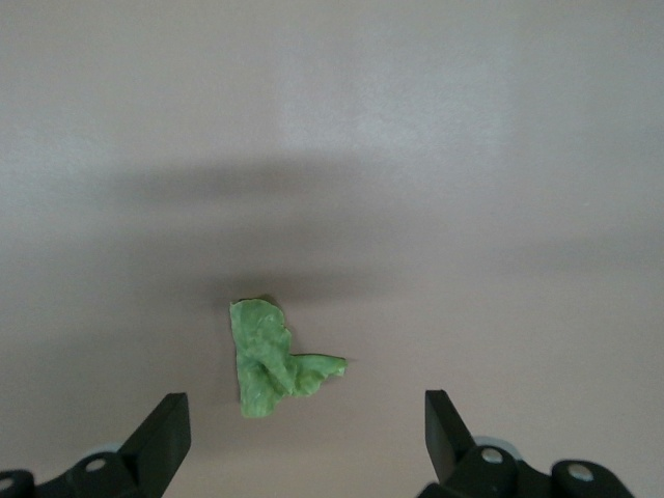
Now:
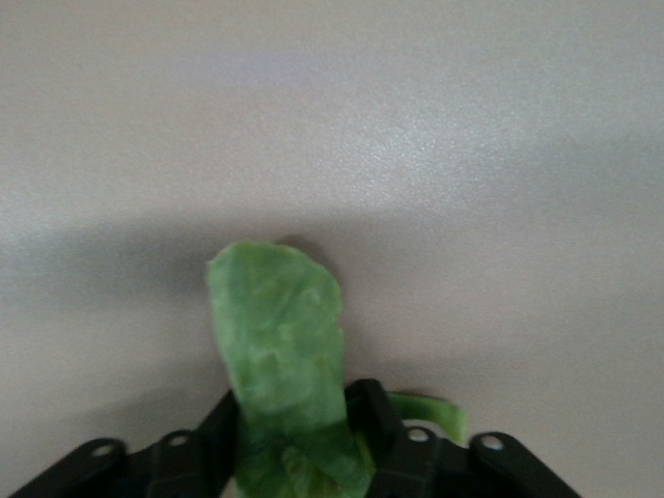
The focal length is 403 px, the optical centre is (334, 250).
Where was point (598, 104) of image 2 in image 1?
[376, 247]
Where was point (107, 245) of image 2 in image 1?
[179, 284]
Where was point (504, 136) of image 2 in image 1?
[338, 256]
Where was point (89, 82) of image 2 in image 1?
[176, 223]
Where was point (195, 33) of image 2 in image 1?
[219, 208]
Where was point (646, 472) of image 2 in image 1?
[389, 387]
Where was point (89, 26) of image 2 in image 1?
[178, 202]
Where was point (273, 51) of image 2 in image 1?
[249, 217]
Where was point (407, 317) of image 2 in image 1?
[296, 321]
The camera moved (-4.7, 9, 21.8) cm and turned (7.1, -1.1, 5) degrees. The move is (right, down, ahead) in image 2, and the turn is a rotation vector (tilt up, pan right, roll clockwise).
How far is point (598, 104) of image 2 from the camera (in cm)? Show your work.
In image 1: (376, 247)
Lens distortion: small
Without the rotation = (376, 247) rotated by (-7.1, 1.1, -5) degrees = (386, 293)
Shift in x = 386 - 598 = -212 px
Pixels from centre = 386 - 334 = 52 px
Depth = (focal length * move right - pixels from centre * move ahead) / shift = (403 * (-4.7) - 52 * 21.8) / (-212) = (-1894.1 - 1133.6) / (-212) = -3027.7 / (-212) = 14.3 cm
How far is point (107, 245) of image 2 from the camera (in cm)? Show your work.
In image 1: (179, 284)
Lens distortion: small
Without the rotation = (179, 284) rotated by (-7.1, 1.1, -5) degrees = (191, 348)
Shift in y = 348 - 245 = 103 px
Pixels from centre = 348 - 250 = 98 px
Depth = (focal length * move down - pixels from centre * move ahead) / shift = (403 * 9 - 98 * 21.8) / 103 = (3627 - 2136.4) / 103 = 1490.6 / 103 = 14.5 cm
